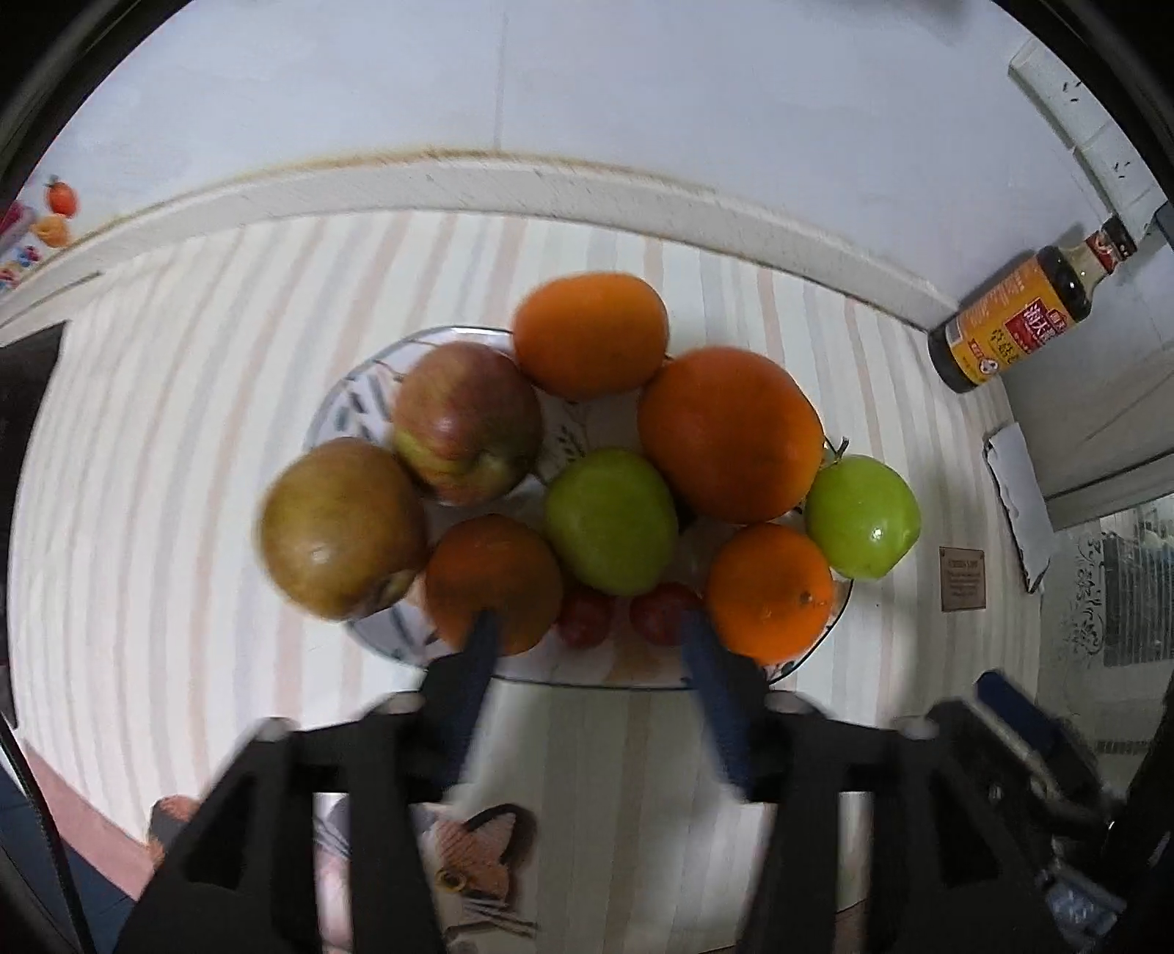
[request] Which side should I shove the plate @ [356, 409] from, right or left, so it slides out of the frame across the more distant side edge?
[reply] left
[request] If the picture stays fixed, which way must the frame move to put the plate @ [356, 409] in the centre, left or right?
[reply] left
